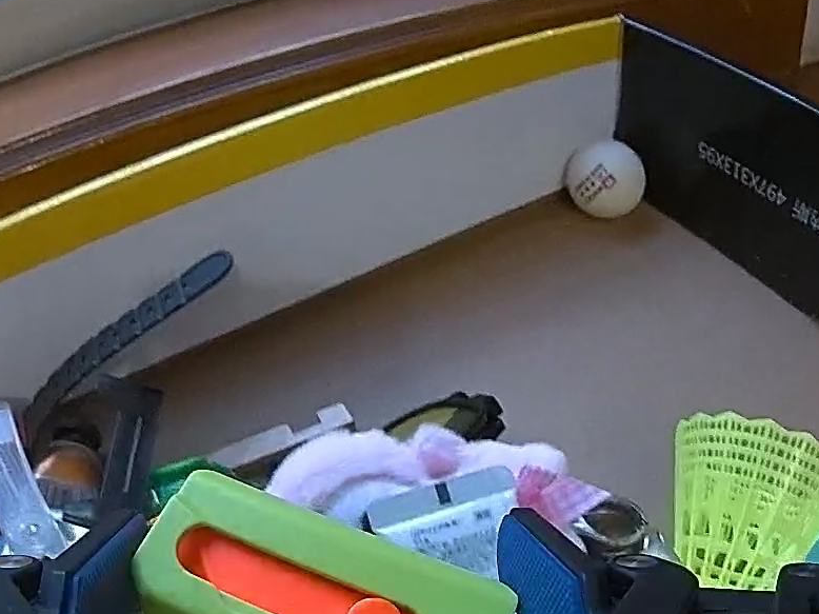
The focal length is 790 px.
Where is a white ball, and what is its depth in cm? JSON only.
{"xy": [603, 180], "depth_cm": 36.2}
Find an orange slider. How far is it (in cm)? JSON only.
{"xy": [322, 599], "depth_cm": 11.9}
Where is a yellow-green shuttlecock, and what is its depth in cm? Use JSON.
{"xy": [754, 499], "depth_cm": 20.3}
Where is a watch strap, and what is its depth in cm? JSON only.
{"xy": [122, 341], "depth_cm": 27.5}
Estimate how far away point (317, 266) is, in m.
0.349
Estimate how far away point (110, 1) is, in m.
0.400
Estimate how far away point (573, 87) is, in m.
0.361
